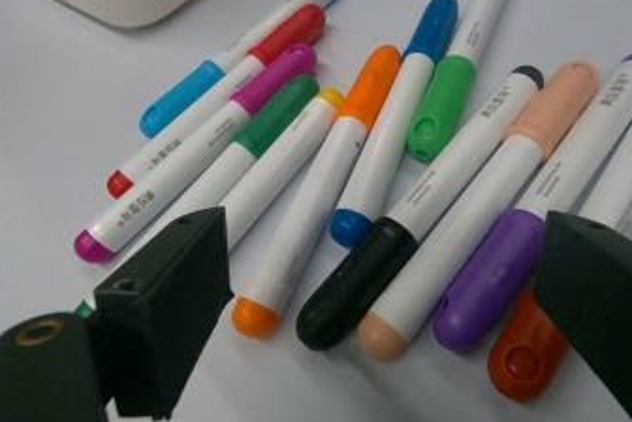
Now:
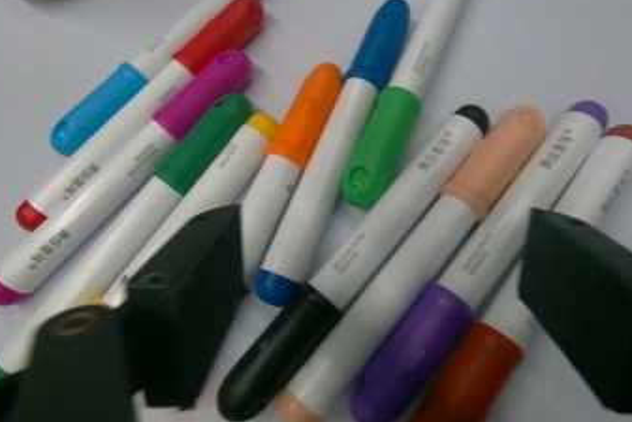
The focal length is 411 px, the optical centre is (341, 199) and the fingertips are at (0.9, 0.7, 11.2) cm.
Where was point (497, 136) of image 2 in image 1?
[554, 85]
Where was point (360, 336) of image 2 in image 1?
[441, 259]
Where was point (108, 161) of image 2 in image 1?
[190, 135]
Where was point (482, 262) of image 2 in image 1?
[555, 186]
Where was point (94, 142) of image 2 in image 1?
[178, 122]
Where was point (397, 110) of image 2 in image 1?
[455, 73]
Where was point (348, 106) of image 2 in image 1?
[409, 75]
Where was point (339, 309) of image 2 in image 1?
[417, 237]
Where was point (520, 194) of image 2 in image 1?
[585, 129]
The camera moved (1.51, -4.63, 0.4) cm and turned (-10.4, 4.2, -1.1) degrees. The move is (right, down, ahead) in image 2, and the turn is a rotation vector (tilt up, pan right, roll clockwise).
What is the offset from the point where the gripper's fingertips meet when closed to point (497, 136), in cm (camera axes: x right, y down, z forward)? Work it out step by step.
In image 1: (554, 85)
Lens distortion: small
With the camera's turn undone = (554, 85) rotated by (10.4, -4.2, 1.1) degrees = (533, 9)
Shift in y = 9 - 136 = -127 px
Pixels from centre = 9 - 199 = -190 px
Depth = (focal length · move down - pixels from centre · move ahead) / shift = (411 · (-4.63) - (-190) · 0.4) / (-127) = (-1902.93 - (-76)) / (-127) = -1826.93 / (-127) = 14.4 cm
Right of the camera = (x - centre x) · depth / focal length = (497 - 341) · 14.4 / 411 = 5.5 cm
Down from the camera = (y - centre y) · depth / focal length = (136 - 199) · 14.4 / 411 = -2.2 cm
From the fingertips = (right, down, depth) - fingertips = (5.5, -2.2, 14.4) - (0.9, 0.7, 11.2) = (4.6, -2.9, 3.2) cm
Between the fingers? no
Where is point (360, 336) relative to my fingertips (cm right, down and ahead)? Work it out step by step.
In image 1: (441, 259)
Lens distortion: small
With the camera's turn undone = (441, 259) rotated by (10.4, -4.2, 1.1) degrees = (408, 185)
Shift in y = 185 - 336 = -151 px
Pixels from centre = 185 - 199 = -14 px
Depth = (focal length · move down - pixels from centre · move ahead) / shift = (411 · (-4.63) - (-14) · 0.4) / (-151) = (-1902.93 - (-5.6)) / (-151) = -1897.33 / (-151) = 12.6 cm
Right of the camera = (x - centre x) · depth / focal length = (360 - 341) · 12.6 / 411 = 0.6 cm
Down from the camera = (y - centre y) · depth / focal length = (336 - 199) · 12.6 / 411 = 4.2 cm
From the fingertips = (right, down, depth) - fingertips = (0.6, 4.2, 12.6) - (0.9, 0.7, 11.2) = (-0.3, 3.5, 1.4) cm
Between the fingers? no
